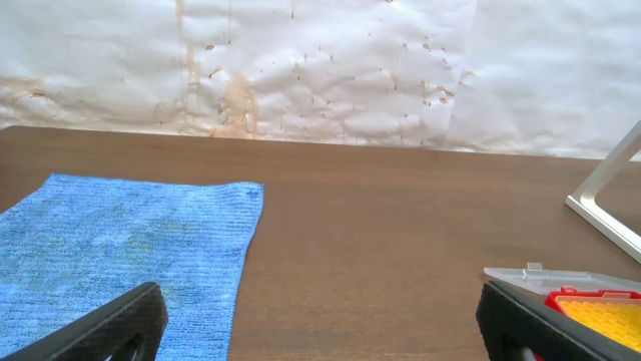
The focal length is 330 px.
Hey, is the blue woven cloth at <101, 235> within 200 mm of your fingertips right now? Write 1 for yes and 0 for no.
0
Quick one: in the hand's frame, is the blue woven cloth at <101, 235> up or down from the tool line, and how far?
136 mm down
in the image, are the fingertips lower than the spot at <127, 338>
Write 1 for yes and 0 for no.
0
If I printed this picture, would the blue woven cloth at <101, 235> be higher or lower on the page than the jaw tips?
higher
